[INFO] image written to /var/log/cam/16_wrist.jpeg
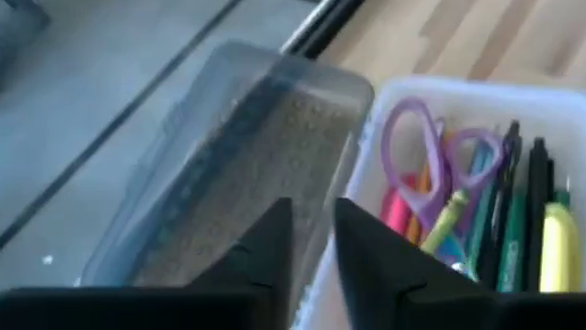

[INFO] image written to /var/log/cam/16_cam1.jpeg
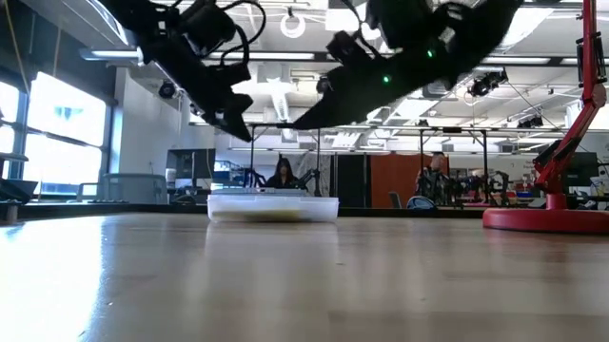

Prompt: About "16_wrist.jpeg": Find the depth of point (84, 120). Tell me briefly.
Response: Looking through the camera, point (84, 120) is about 1.699m away.

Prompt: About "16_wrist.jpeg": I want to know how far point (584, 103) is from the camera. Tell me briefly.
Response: In camera coordinates, point (584, 103) has a depth of 0.214m.

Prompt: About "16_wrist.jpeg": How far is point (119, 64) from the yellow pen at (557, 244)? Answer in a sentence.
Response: The direct distance between point (119, 64) and the yellow pen at (557, 244) works out to 2.027m.

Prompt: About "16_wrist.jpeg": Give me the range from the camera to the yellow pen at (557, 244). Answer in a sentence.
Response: In camera coordinates, the yellow pen at (557, 244) has a depth of 0.207m.

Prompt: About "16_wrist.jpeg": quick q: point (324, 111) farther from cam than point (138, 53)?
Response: No

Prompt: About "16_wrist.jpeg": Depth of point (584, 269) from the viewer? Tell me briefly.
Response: By my estimate, point (584, 269) is 0.207m from the camera.

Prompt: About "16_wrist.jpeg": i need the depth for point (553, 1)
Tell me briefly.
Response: Point (553, 1) has a depth from the camera of 0.311m.

